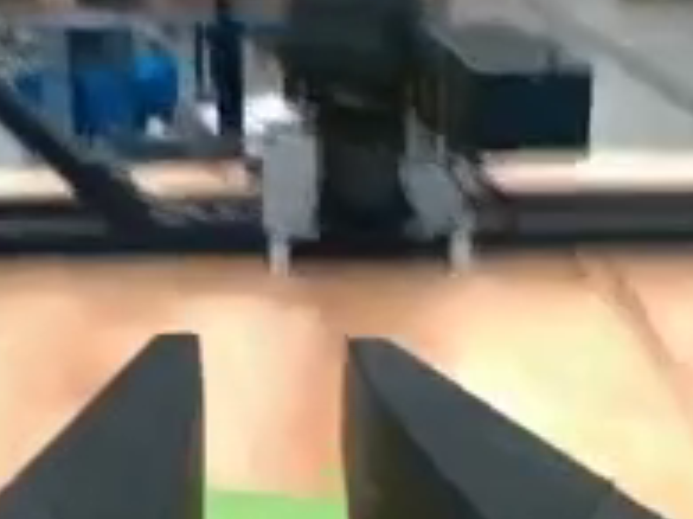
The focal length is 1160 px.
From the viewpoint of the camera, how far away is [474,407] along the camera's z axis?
0.301 feet

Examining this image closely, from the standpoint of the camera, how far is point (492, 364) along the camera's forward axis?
558 millimetres

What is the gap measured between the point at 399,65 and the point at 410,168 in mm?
76

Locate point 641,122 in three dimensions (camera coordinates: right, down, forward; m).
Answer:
(0.811, -0.390, 3.378)

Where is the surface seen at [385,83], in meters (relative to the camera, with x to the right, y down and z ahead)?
(0.020, -0.102, 0.672)

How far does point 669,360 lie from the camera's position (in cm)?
55.9

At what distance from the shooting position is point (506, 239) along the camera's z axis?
704mm

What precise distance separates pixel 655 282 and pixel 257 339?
0.222 meters

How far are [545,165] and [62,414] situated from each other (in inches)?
16.06

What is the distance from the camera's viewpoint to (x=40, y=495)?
0.072 m

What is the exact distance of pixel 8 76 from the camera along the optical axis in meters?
0.648

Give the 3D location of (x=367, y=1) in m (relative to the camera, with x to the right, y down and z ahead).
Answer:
(0.010, -0.145, 0.651)

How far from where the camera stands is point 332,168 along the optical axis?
0.695 metres

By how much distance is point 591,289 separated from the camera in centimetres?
64.3

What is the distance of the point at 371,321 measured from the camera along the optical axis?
598mm
